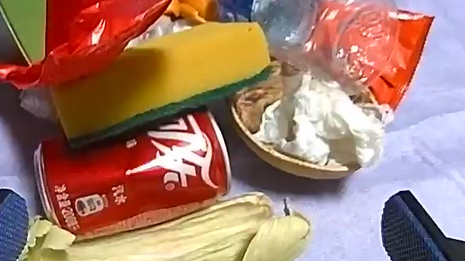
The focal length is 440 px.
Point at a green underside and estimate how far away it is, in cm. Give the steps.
Position in the image: (201, 99)
Endpoints: (70, 146), (268, 73)
Apparent size = sqrt((268 - 70)**2 + (146 - 73)**2) = 211 px
Actual size ~ 10.9 cm
Distance from the camera = focal length * actual size / apparent size = 440 * 10.9 / 211 = 22.7 cm
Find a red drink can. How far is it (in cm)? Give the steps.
Position in the image: (153, 176)
Endpoints: (40, 193), (227, 159)
Apparent size = sqrt((227 - 40)**2 + (193 - 159)**2) = 190 px
Actual size ~ 9.4 cm
Distance from the camera = focal length * actual size / apparent size = 440 * 9.4 / 190 = 21.8 cm
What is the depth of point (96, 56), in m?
0.148
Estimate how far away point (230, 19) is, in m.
0.294
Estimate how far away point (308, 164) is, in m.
0.226
